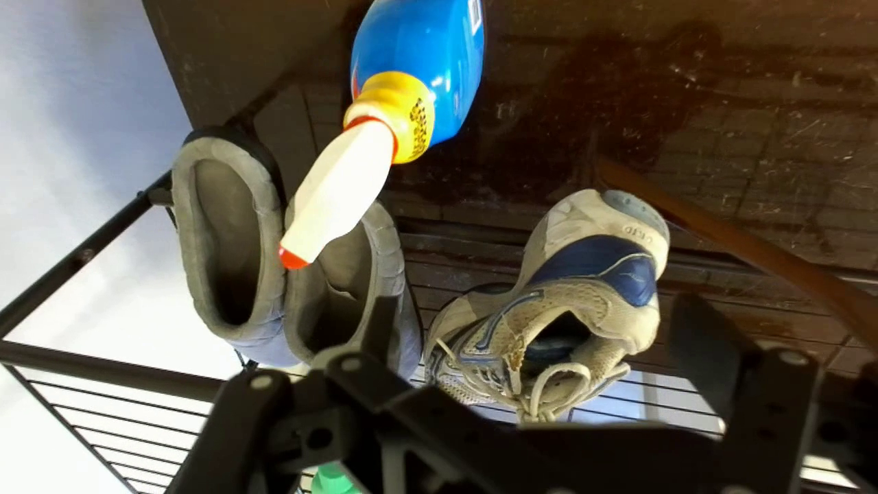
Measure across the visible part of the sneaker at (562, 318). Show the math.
Real span ≈ 10.4 cm
Endpoints: (520, 272), (617, 378)
Apparent span = √((617 - 520)² + (378 - 272)²) = 144 px
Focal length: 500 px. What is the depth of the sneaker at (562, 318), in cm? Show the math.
Distance from the camera = focal length × real span / apparent span = 500 × 10.4 / 144 = 36.1 cm
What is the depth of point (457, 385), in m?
0.426
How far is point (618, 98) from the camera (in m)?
0.451
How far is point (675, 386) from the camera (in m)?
0.682
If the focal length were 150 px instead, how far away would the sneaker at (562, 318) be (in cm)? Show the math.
Distance from the camera = focal length × real span / apparent span = 150 × 10.4 / 144 = 10.8 cm
